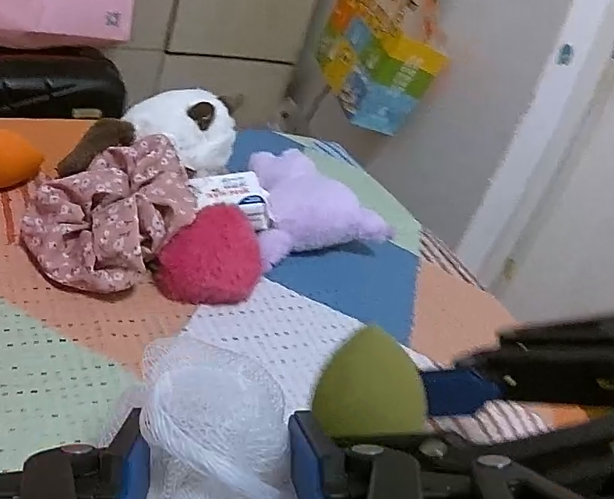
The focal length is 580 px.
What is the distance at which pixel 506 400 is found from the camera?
204mm

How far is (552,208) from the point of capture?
0.997 meters

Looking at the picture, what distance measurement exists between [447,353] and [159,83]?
3.417 ft

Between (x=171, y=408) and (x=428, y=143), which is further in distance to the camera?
(x=428, y=143)

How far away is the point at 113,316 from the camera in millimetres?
293

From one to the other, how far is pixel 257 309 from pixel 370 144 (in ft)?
2.963

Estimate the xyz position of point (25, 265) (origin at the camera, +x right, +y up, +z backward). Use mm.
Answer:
(-157, -7, -299)

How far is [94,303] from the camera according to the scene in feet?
0.974

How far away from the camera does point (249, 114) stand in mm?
1414

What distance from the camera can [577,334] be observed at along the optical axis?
0.204m

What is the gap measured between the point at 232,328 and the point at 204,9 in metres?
1.032

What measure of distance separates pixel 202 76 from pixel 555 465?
1261 millimetres

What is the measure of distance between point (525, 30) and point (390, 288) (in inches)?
26.04

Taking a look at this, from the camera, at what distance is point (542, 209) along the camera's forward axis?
3.297 ft

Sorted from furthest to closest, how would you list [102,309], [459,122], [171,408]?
[459,122]
[102,309]
[171,408]

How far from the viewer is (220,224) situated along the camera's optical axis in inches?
12.87

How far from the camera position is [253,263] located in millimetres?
329

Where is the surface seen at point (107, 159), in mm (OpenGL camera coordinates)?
(-122, 57, -344)

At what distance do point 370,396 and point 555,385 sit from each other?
72 millimetres

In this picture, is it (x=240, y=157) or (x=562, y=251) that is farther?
(x=562, y=251)

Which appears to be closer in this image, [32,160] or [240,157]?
[32,160]

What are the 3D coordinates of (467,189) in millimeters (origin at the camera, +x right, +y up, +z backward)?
(278, 104, -979)

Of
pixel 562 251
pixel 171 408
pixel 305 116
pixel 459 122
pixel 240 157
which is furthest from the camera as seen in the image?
pixel 305 116
